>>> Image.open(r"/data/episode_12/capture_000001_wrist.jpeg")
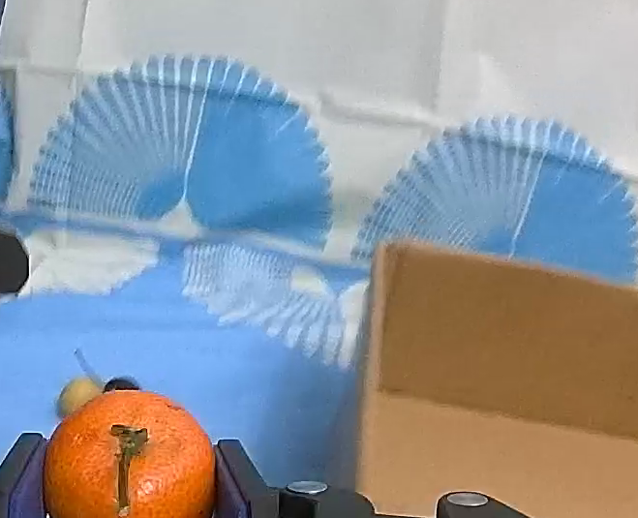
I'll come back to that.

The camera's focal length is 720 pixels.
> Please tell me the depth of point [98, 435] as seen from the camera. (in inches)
4.6
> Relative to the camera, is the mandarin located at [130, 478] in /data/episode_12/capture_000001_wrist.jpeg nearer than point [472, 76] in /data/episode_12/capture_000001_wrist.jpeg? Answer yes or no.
yes
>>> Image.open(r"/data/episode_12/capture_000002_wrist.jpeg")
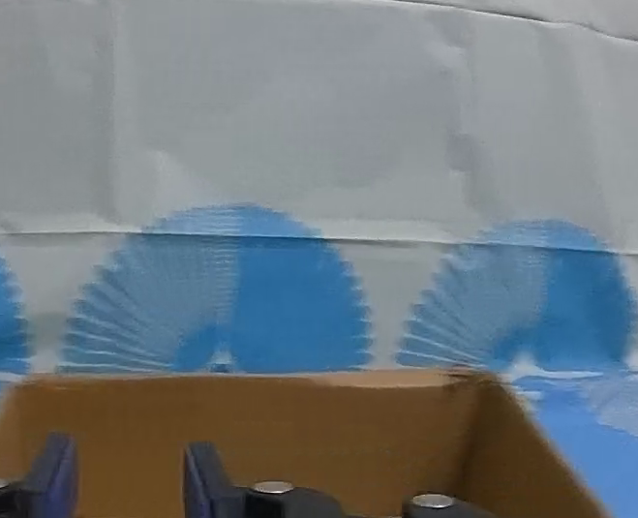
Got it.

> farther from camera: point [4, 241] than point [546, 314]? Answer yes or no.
no
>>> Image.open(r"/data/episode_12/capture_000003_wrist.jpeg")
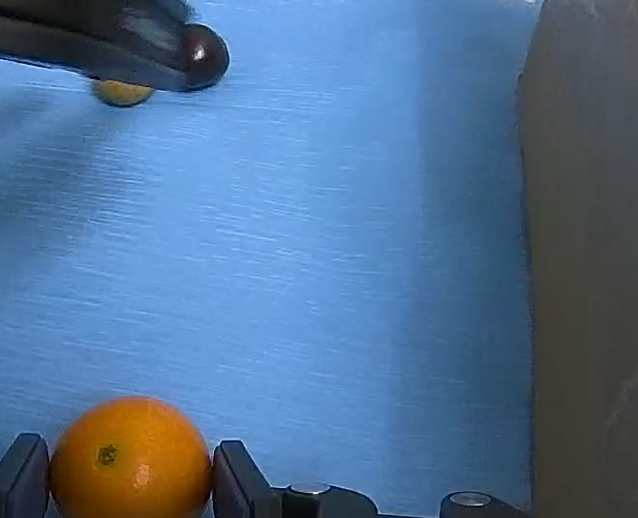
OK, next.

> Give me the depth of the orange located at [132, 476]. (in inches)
4.9
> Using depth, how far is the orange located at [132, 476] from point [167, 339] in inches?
3.6
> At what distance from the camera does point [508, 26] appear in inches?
13.0
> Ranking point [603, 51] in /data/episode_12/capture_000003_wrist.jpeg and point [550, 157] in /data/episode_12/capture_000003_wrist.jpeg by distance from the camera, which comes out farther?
point [550, 157] in /data/episode_12/capture_000003_wrist.jpeg
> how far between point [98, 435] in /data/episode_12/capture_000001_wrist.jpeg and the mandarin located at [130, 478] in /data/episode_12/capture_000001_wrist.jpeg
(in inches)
0.4
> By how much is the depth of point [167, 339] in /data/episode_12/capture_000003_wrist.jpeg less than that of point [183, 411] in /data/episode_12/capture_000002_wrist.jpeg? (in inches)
7.3
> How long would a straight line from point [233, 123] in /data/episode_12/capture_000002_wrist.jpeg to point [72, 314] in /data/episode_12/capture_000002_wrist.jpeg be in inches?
8.5
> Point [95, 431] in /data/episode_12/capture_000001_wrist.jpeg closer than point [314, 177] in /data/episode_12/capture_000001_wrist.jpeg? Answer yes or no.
yes
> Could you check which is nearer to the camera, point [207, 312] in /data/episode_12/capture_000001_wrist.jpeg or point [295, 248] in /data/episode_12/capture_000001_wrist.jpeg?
point [207, 312] in /data/episode_12/capture_000001_wrist.jpeg
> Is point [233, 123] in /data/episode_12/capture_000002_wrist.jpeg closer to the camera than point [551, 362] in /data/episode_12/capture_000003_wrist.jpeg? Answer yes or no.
no
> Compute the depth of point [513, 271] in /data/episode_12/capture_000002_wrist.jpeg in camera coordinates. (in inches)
26.9
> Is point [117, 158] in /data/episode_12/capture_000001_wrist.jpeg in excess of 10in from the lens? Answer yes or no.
yes
